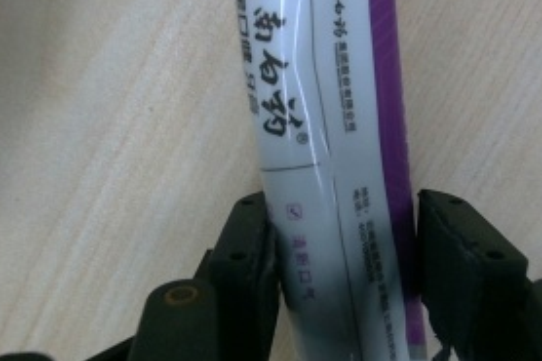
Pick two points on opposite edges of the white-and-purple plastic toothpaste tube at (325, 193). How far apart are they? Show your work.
Actual size ≈ 2.6 cm
Opposite edges: (266, 200), (410, 185)
Size in the image = √((410 − 266)² + (200 − 185)²) = 145 px
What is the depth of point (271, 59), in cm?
6.3
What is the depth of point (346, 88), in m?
0.065
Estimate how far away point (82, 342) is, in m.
0.109
